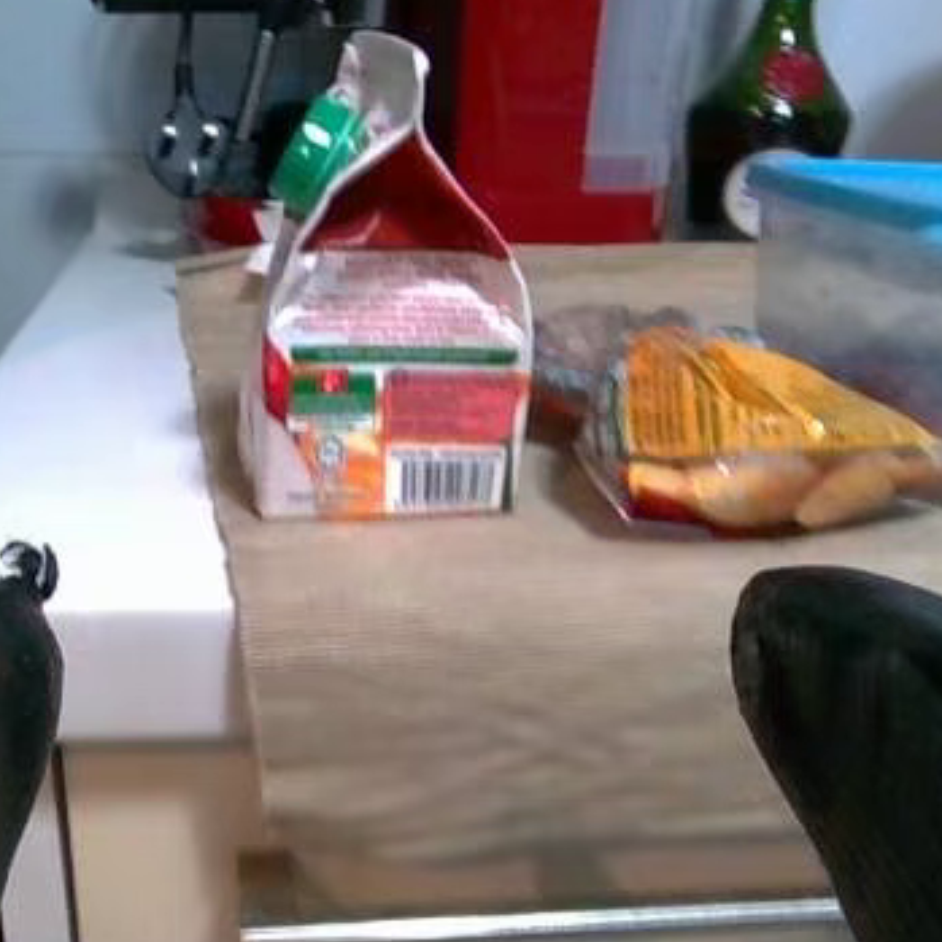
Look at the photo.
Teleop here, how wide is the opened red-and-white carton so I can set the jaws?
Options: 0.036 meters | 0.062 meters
0.062 meters

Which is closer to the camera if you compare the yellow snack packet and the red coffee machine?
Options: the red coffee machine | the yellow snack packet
the yellow snack packet

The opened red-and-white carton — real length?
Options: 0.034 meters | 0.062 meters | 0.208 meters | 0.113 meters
0.113 meters

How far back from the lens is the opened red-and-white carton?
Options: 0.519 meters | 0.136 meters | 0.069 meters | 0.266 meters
0.266 meters

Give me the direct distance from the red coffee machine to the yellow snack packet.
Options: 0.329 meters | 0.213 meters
0.329 meters

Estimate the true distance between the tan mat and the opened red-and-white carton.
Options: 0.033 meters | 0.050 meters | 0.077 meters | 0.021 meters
0.077 meters

